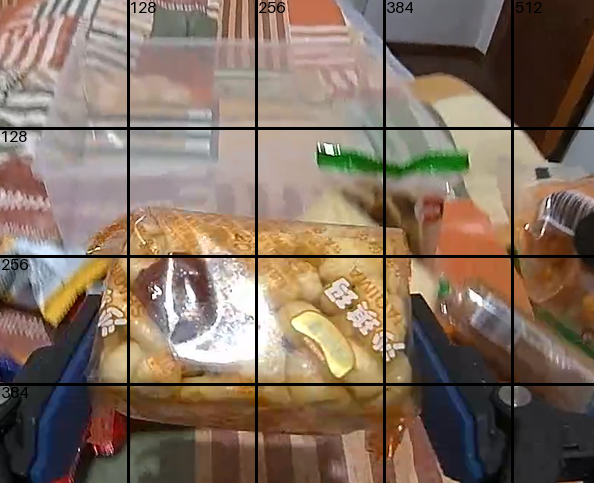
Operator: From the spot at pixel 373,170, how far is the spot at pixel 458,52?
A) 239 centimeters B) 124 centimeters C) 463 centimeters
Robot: A
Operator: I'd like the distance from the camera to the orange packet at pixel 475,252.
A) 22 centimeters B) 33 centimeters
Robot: B
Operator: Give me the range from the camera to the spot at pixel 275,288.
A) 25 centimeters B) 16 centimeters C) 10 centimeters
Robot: C
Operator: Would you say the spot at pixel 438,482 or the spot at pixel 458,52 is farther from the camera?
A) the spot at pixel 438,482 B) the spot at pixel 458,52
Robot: B
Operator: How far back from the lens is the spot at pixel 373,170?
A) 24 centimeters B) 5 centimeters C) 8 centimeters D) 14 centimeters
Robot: A
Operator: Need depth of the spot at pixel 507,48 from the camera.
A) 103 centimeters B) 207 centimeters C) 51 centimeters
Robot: B
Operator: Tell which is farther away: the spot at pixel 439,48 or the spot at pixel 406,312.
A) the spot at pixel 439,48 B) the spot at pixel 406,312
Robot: A
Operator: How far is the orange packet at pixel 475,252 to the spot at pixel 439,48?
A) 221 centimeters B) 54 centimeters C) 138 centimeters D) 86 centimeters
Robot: A
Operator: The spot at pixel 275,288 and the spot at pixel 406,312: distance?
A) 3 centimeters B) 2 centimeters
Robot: A
